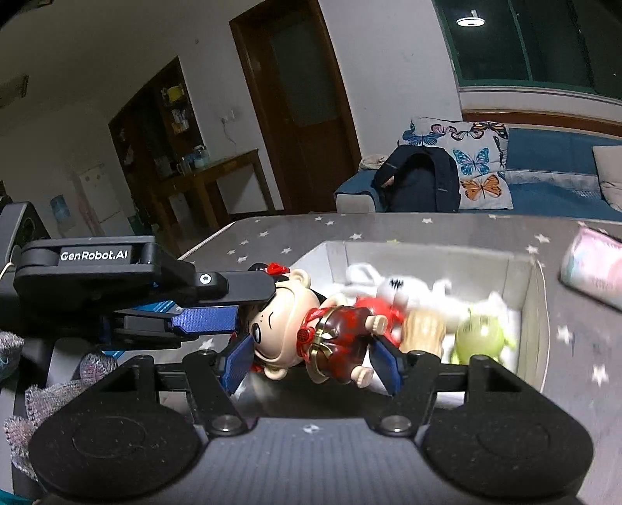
**Need the closer of the grey box seen at (533, 310) and the dark backpack seen at (420, 179) to the camera.**
grey box

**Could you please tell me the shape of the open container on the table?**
Rectangular

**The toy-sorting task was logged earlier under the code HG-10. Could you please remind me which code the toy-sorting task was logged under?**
The toy-sorting task was logged under the code HG-10.

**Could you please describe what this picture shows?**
A gripper holds a small cartoon-like figurine in front of an open box of toys on a star-patterned table, with a blue sofa and a wooden door in the background.

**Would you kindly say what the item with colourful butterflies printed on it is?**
A pillow

